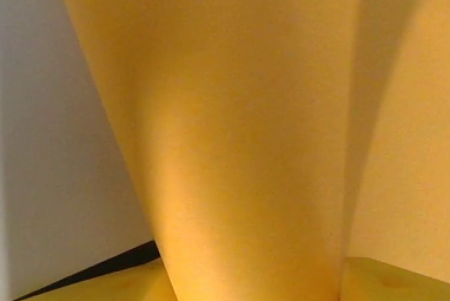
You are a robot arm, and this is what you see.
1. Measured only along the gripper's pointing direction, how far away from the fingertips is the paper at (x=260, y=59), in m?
0.017 m
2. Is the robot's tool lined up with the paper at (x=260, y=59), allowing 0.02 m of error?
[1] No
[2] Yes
[1]
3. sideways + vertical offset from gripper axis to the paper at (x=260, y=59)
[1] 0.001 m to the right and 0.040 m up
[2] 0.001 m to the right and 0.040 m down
[1]
